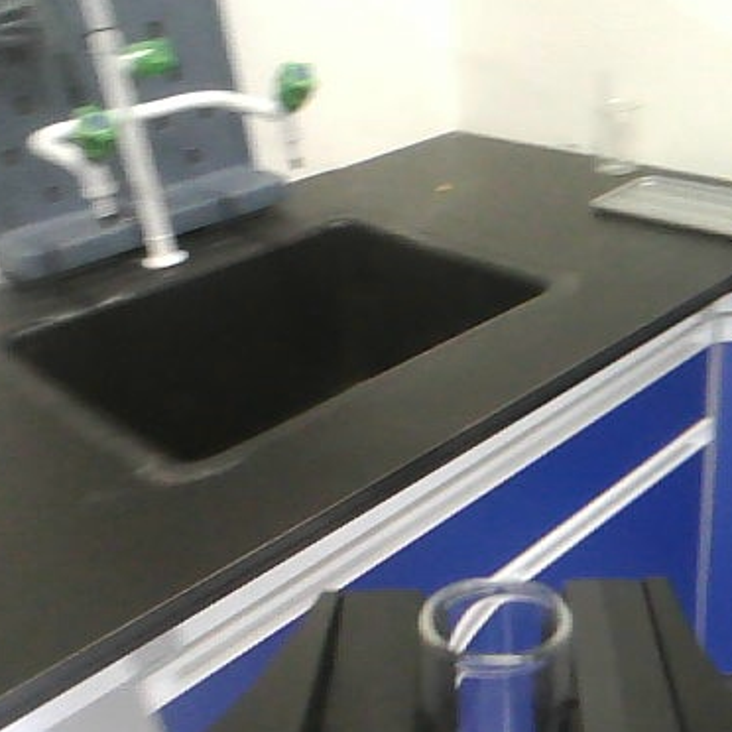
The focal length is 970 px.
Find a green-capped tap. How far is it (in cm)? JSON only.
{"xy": [97, 132], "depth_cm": 93.8}
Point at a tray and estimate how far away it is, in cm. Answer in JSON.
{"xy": [713, 209], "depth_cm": 128.7}
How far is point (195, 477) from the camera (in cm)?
81.5
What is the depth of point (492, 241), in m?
1.250
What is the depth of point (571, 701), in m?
0.095
